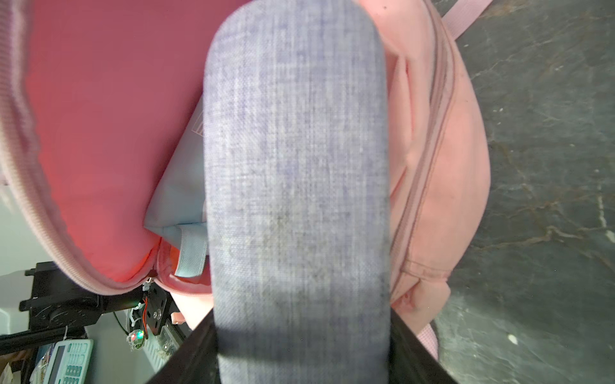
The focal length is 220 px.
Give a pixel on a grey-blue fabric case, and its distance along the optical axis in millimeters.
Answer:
(300,167), 62 millimeters

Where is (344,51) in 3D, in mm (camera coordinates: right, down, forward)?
(12, -36, 59)

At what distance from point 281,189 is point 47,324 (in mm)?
455

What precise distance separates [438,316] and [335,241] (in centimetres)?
15.2

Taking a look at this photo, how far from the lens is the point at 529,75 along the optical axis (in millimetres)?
154

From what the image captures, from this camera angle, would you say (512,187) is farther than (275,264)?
Yes

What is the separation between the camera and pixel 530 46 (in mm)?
157

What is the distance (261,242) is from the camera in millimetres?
65

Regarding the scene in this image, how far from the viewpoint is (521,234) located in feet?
0.468

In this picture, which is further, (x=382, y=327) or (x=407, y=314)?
(x=407, y=314)

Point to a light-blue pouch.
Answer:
(180, 199)

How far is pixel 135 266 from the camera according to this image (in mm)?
163

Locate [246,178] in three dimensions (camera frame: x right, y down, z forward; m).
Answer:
(-0.016, -0.003, 0.064)

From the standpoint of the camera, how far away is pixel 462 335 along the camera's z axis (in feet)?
0.492

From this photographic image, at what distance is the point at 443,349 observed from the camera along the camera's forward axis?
15.5 centimetres

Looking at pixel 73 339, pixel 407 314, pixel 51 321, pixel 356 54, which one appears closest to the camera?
pixel 356 54

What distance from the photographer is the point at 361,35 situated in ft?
0.197

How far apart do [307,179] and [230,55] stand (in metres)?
0.041

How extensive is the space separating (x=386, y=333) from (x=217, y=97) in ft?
0.285
